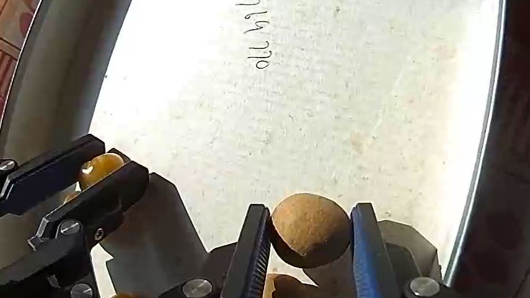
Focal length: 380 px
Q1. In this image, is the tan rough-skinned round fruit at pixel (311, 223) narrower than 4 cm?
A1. Yes

